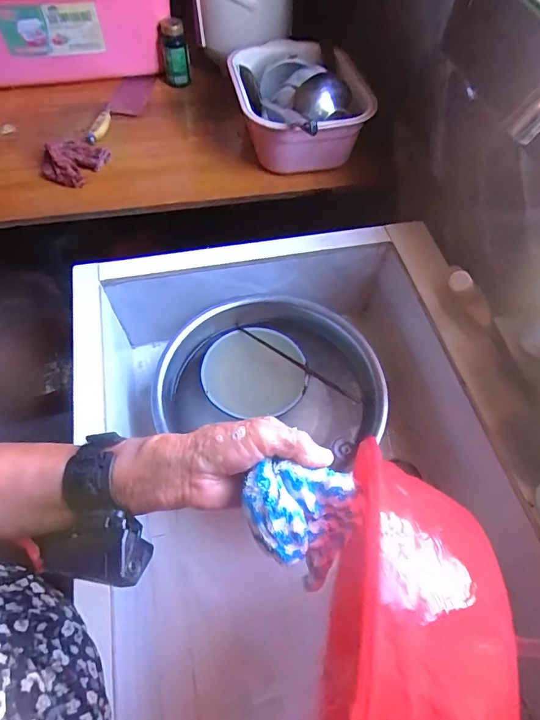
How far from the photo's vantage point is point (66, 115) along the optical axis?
2.743ft

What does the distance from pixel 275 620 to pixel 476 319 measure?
1.607ft

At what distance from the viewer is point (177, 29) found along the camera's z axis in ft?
2.74

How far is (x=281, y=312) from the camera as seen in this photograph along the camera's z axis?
72.7 centimetres

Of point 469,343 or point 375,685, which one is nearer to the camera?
point 375,685

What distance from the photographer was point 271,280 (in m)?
0.71

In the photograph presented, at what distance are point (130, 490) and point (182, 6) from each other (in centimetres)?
101.5

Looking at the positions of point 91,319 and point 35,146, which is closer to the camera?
point 91,319

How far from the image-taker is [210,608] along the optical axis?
58.2cm

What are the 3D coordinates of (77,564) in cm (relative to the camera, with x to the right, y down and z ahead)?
(-14.1, 15.0, 30.9)

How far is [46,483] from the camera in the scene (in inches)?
11.81

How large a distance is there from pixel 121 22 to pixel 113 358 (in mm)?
729

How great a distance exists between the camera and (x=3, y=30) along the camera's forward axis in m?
0.76

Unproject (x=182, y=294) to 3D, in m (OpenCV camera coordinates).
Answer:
(-0.141, -0.106, 0.686)

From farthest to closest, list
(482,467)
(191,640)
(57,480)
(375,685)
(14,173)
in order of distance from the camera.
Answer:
(482,467)
(14,173)
(191,640)
(57,480)
(375,685)

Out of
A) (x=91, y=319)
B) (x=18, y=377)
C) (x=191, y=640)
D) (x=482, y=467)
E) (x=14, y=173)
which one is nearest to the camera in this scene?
(x=191, y=640)

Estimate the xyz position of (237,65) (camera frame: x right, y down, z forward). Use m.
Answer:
(-0.062, -0.559, 0.803)

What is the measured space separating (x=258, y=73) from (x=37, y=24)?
1.340 feet

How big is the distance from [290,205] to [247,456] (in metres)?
0.64

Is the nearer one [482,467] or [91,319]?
[91,319]

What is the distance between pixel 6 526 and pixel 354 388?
51.5 cm

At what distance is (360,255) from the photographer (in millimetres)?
705

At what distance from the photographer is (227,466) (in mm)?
296
